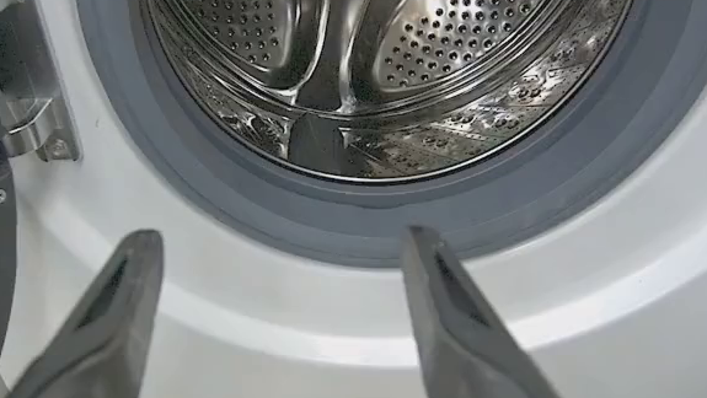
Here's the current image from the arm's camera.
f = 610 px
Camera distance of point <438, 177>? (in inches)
17.9
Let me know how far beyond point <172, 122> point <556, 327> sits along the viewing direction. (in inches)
3.0
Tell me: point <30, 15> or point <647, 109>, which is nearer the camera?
point <30, 15>
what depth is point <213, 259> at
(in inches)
16.0
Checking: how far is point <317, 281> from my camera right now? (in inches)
16.5
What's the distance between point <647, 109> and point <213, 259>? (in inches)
11.0
